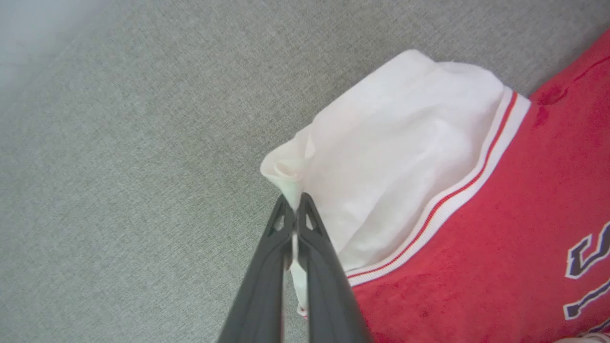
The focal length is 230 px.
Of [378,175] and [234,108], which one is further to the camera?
[234,108]

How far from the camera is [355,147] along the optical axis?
129mm

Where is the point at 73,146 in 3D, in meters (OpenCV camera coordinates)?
(-0.161, -0.013, 0.158)

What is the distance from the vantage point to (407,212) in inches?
5.02

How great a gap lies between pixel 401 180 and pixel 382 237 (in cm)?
3.3

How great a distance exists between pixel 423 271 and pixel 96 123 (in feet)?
0.759

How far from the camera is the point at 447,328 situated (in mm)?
133

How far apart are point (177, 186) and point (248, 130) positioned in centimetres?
5.9

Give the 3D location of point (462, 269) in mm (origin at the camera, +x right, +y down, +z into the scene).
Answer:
(92, 61, 133)

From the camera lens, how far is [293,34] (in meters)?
0.146

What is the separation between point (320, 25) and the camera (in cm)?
14.4

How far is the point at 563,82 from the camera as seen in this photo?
0.420ft

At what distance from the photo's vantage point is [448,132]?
0.408 feet

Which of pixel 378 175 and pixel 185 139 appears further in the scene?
pixel 185 139

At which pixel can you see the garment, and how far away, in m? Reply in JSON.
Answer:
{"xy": [477, 238], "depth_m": 0.132}

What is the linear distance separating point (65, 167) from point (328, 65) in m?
0.194

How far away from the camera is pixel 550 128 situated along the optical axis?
12.9cm
